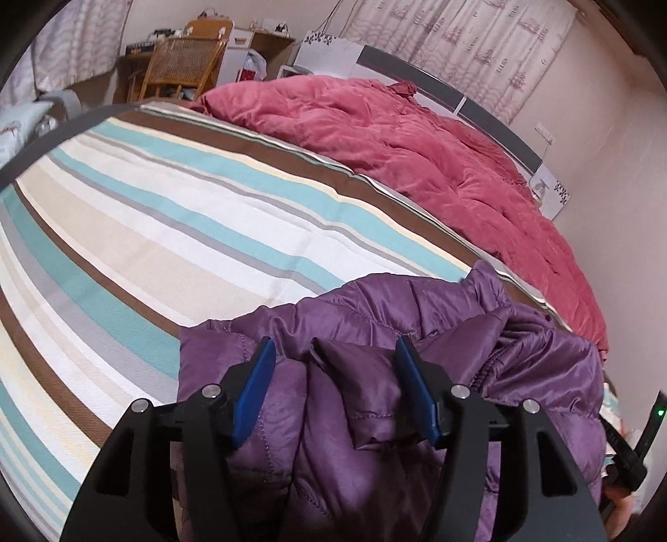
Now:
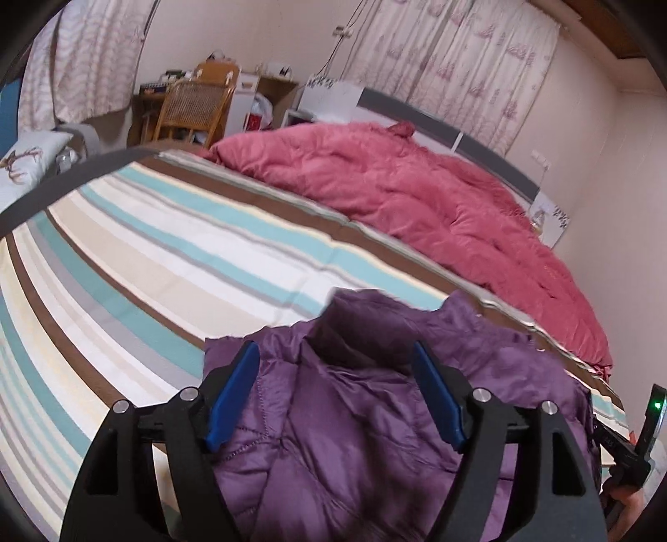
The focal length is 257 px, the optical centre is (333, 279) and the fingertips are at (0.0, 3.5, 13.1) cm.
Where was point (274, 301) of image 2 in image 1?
[270, 269]
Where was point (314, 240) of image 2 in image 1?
[317, 193]
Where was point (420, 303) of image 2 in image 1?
[441, 272]
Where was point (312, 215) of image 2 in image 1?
[314, 164]
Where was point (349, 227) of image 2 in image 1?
[358, 179]
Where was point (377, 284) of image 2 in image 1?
[392, 248]
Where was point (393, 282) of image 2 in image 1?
[409, 245]
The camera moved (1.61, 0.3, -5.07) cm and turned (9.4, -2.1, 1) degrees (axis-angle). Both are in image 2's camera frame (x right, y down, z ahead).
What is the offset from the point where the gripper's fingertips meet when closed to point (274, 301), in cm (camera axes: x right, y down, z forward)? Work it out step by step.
In image 1: (270, 269)
Lens distortion: too large to triangulate
Estimated depth ≈ 24.4 cm
Right of the camera ≈ -5.8 cm
Down from the camera ≈ 2.1 cm
From the fingertips = (right, down, depth) - fingertips = (-5.8, 2.1, 24.4) - (0.0, 3.5, 13.1) = (-5.8, -1.4, 11.3) cm
Would closing now pinch that exact spot? no
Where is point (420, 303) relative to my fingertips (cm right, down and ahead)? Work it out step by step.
In image 1: (441, 272)
Lens distortion: small
Without the rotation = (441, 272) rotated by (-9.4, 2.1, -1) degrees = (453, 313)
Disparity in x = 453 - 420 = 33 px
Pixels from centre = 453 - 333 = 120 px
Depth = (focal length * move right - pixels from centre * move ahead) / disparity = (257 * 1.61 - 120 * (-5.07)) / 33 = (413.77 - (-608.4)) / 33 = 1022.17 / 33 = 31.0 cm
Right of the camera ≈ 10.9 cm
Down from the camera ≈ 2.9 cm
From the fingertips = (right, down, depth) - fingertips = (10.9, 2.9, 31.0) - (0.0, 3.5, 13.1) = (10.9, -0.6, 17.9) cm
Would closing now pinch that exact spot? no
